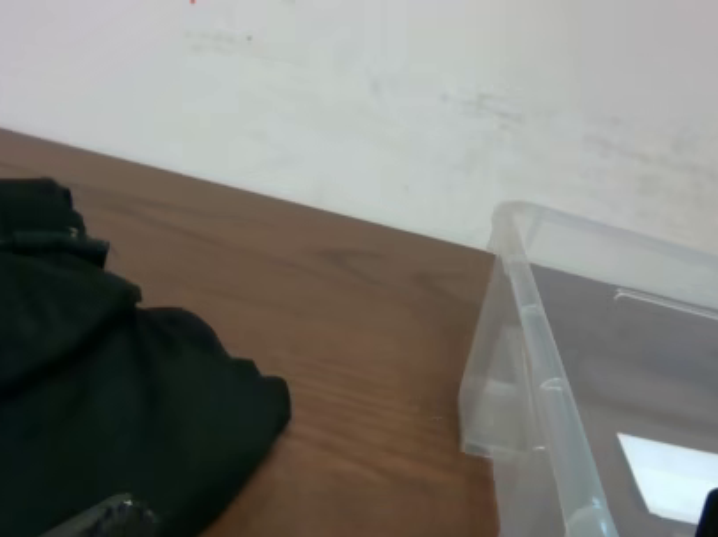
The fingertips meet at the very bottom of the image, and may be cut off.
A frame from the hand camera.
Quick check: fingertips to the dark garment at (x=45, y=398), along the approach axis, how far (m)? 0.14 metres
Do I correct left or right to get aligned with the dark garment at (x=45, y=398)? left
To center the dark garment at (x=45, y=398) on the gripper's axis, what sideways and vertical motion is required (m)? 0.16 metres to the left; 0.07 metres down
